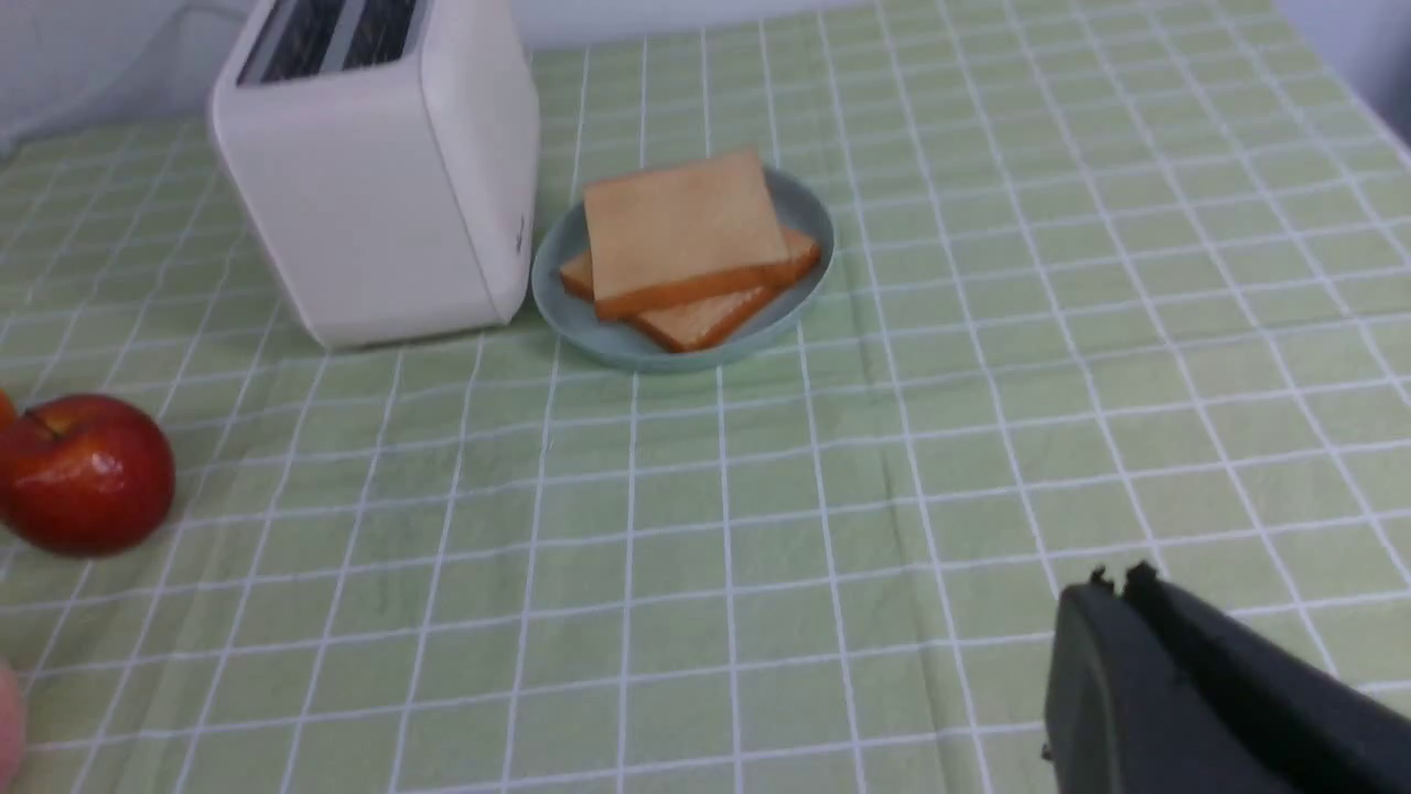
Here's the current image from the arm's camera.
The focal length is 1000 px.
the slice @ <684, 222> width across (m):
0.113
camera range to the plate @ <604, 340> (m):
0.593
